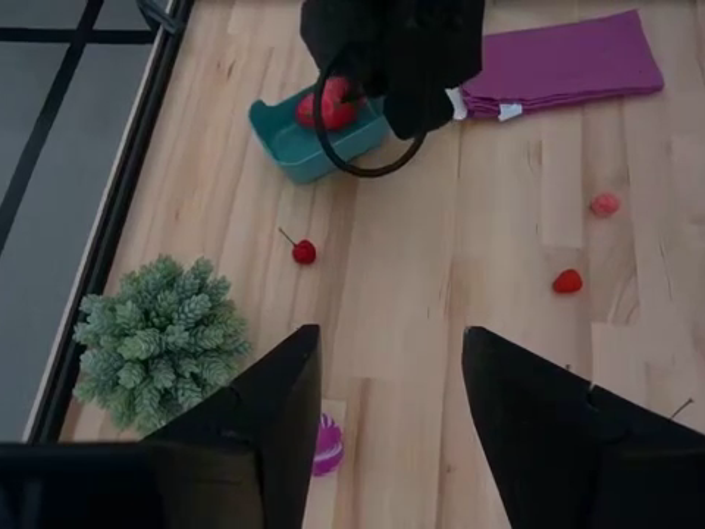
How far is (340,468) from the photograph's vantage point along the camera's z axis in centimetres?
44.1

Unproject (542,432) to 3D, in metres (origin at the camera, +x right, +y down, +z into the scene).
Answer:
(0.028, 0.025, 0.071)

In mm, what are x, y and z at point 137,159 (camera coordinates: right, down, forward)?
(-264, -129, 579)

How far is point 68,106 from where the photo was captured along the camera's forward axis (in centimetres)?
172.4

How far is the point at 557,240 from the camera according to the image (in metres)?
0.500

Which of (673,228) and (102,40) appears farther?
(102,40)

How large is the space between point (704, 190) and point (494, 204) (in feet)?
0.725

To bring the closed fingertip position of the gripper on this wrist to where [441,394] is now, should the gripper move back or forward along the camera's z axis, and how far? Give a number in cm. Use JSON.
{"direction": "forward", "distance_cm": 34.7}

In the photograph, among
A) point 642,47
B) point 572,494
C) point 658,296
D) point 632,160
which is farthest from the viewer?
point 642,47

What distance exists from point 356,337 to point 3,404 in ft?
4.535

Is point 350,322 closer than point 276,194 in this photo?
Yes

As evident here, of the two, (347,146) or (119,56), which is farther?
(119,56)

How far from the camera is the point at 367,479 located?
436mm

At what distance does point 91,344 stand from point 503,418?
37.8cm

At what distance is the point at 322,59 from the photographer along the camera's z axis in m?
0.357

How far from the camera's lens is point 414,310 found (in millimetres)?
488

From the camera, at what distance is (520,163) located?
53.6 centimetres

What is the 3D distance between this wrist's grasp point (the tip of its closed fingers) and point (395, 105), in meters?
0.316

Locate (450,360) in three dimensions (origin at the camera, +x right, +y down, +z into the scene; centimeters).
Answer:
(9.6, 9.5, 46.7)

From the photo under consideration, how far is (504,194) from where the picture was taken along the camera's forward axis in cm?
52.4

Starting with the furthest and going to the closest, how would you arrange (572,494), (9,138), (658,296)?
(9,138)
(658,296)
(572,494)

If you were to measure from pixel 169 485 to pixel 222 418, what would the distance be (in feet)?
0.093

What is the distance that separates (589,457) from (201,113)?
24.70 inches

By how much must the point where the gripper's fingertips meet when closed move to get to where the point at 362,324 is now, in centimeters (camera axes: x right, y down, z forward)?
(0.0, 4.1, 37.8)

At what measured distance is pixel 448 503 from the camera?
0.422m

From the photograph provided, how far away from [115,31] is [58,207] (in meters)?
0.768

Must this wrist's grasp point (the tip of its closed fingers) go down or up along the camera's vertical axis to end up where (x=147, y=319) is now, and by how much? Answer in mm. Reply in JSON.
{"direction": "down", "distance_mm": 24}
